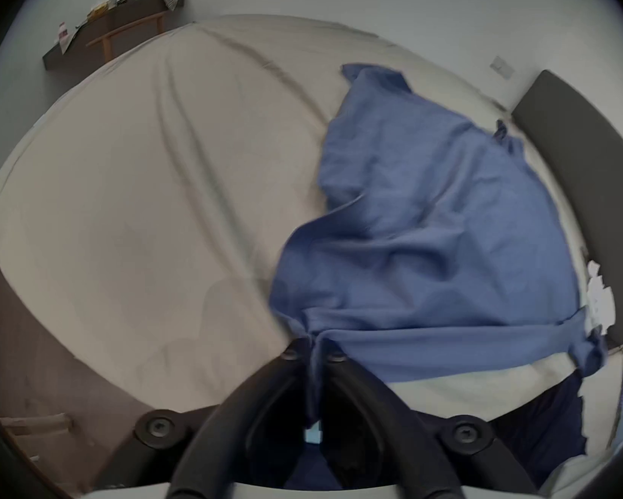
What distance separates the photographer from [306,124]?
0.22 m

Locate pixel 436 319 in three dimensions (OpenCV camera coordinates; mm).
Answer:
(95, 54, 141)

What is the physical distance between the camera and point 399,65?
47.4 cm

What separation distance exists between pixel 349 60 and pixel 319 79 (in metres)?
0.21

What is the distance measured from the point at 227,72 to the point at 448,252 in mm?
394

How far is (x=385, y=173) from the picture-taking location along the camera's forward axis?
199mm

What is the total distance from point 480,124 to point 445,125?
0.31 meters

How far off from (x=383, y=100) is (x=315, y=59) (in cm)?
20.8

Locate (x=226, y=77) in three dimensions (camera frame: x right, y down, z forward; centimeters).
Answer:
(-13.4, -26.6, 24.7)

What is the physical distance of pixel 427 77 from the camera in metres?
0.50

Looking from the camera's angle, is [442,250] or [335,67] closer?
[442,250]

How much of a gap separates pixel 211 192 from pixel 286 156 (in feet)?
0.26

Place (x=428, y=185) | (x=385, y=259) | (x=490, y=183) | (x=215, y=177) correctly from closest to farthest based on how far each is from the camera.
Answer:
1. (x=385, y=259)
2. (x=215, y=177)
3. (x=428, y=185)
4. (x=490, y=183)

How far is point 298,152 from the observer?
19.8cm

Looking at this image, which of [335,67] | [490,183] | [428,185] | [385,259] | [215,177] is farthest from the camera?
[335,67]

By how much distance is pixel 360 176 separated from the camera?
0.613 ft

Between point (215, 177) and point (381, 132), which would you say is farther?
point (381, 132)

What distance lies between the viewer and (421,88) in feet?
1.31

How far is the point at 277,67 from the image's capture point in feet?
0.93

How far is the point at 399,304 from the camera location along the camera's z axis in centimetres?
13.9

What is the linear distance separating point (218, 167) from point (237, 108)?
0.330 ft

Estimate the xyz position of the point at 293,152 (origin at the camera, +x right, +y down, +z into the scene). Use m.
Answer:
(-0.018, -0.095, 0.197)
